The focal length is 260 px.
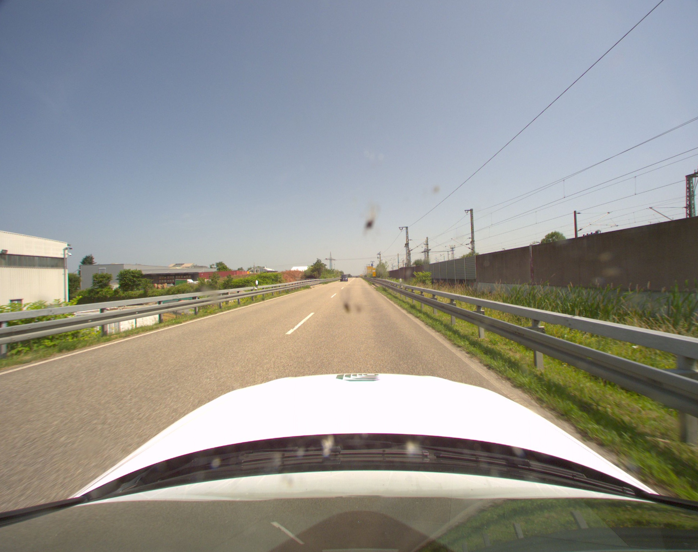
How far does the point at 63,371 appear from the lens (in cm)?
431

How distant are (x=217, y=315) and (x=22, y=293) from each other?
40.1 m

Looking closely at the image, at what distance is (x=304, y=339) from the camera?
21.1 feet

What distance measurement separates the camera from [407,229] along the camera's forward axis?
49.7 meters

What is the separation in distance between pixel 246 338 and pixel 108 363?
2.52 m

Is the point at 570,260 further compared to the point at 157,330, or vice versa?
the point at 570,260

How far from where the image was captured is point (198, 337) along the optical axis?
667cm

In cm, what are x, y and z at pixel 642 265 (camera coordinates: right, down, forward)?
(1001, -29, 907)

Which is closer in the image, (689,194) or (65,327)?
(65,327)

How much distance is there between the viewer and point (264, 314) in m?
10.8

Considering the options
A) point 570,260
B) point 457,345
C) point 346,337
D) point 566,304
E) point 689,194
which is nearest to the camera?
point 457,345

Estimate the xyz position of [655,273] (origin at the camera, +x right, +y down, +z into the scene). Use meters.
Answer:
(10.01, -0.03, 8.67)

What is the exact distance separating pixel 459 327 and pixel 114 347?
28.8ft

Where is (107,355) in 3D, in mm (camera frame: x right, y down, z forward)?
(-4889, 1584, 5173)

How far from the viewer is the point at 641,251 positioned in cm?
907

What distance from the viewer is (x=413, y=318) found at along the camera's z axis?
912 cm

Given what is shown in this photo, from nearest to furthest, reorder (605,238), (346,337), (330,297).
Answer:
(346,337)
(605,238)
(330,297)

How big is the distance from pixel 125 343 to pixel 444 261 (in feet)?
94.9

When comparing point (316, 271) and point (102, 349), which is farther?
point (316, 271)

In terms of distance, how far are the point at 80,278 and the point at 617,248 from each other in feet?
245

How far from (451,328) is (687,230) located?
7.78 meters

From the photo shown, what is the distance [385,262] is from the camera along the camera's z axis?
6601 cm

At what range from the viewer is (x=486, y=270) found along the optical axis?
787 inches
